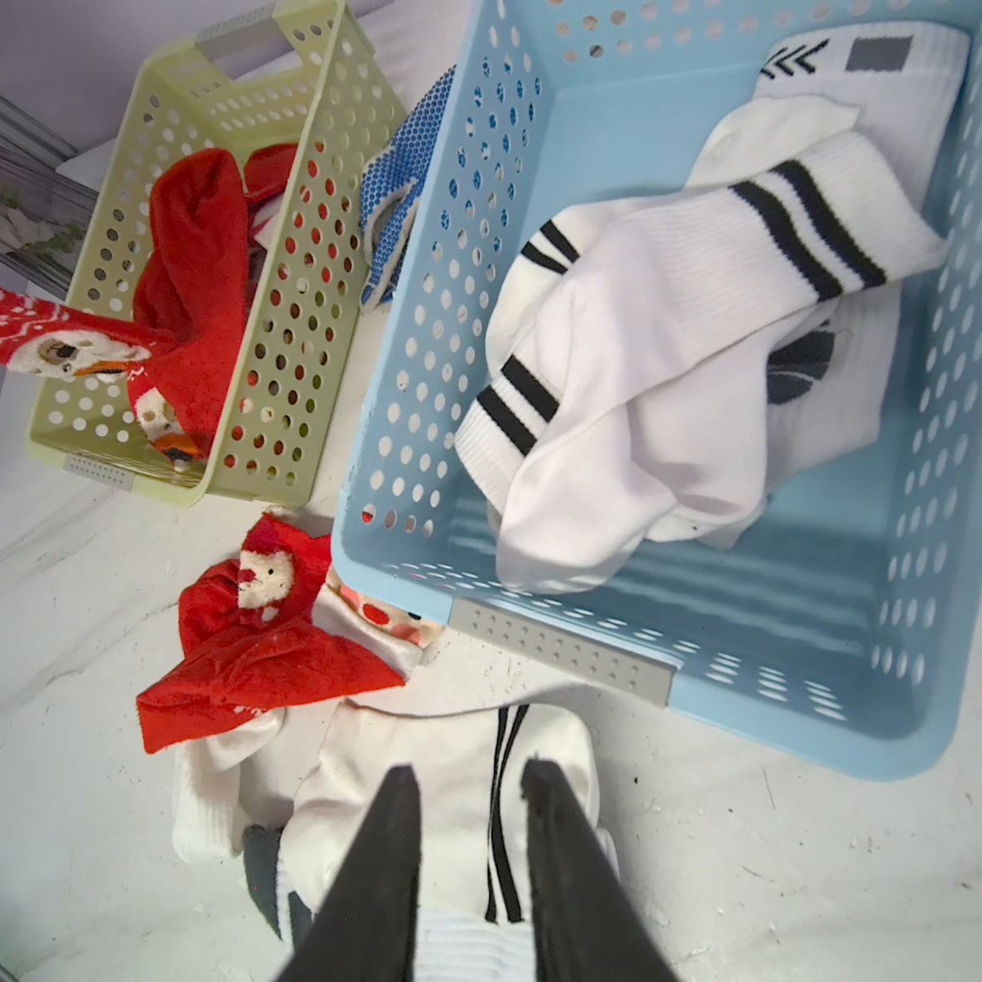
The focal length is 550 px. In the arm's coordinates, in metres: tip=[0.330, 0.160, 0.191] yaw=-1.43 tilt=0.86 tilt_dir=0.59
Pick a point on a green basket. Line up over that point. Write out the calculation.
Green basket: at (326, 107)
Spot straight below the gripper: (648, 709)
Offset right in the image ≈ -0.139 m
Offset up in the image ≈ 0.301 m
Image right, in the arm's axes = (cos(yaw), sin(yaw)) = (cos(-1.43), sin(-1.43)) = (0.140, -0.990)
Image up, in the arm's axes = (-sin(yaw), cos(yaw)) = (0.990, 0.140)
Move = offset right × image right + offset up × image up = -0.139 × (0.140, -0.990) + 0.301 × (0.990, 0.140) = (0.279, 0.180) m
New position = tip + move = (0.330, 0.160) + (0.279, 0.180) = (0.609, 0.340) m
Length of the move = √(0.279² + 0.180²) = 0.332 m
Already lined up (within 0.02 m)? 0.332 ≥ 0.02, so no
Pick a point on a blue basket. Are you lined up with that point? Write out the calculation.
Blue basket: at (800, 639)
Spot straight below the gripper: (648, 709)
Offset right in the image ≈ 0.062 m
Offset up in the image ≈ 0.027 m
Image right, in the arm's axes = (cos(yaw), sin(yaw)) = (cos(-1.43), sin(-1.43)) = (0.140, -0.990)
Image up, in the arm's axes = (-sin(yaw), cos(yaw)) = (0.990, 0.140)
Move = offset right × image right + offset up × image up = 0.062 × (0.140, -0.990) + 0.027 × (0.990, 0.140) = (0.035, -0.058) m
New position = tip + move = (0.330, 0.160) + (0.035, -0.058) = (0.365, 0.102) m
Length of the move = √(0.035² + (-0.058)²) = 0.068 m
Lined up (within 0.02 m)? 0.068 ≥ 0.02, so no
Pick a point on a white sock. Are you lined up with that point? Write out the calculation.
White sock: at (473, 836)
Spot straight below the gripper: (648, 709)
Offset right in the image ≈ -0.077 m
Offset up in the image ≈ -0.052 m
Image right, in the arm's axes = (cos(yaw), sin(yaw)) = (cos(-1.43), sin(-1.43)) = (0.140, -0.990)
Image up, in the arm's axes = (-sin(yaw), cos(yaw)) = (0.990, 0.140)
Move = offset right × image right + offset up × image up = -0.077 × (0.140, -0.990) + (-0.052) × (0.990, 0.140) = (-0.062, 0.069) m
New position = tip + move = (0.330, 0.160) + (-0.062, 0.069) = (0.268, 0.229) m
Length of the move = √((-0.062)² + 0.069²) = 0.093 m
Lined up (within 0.02 m)? 0.093 ≥ 0.02, so no
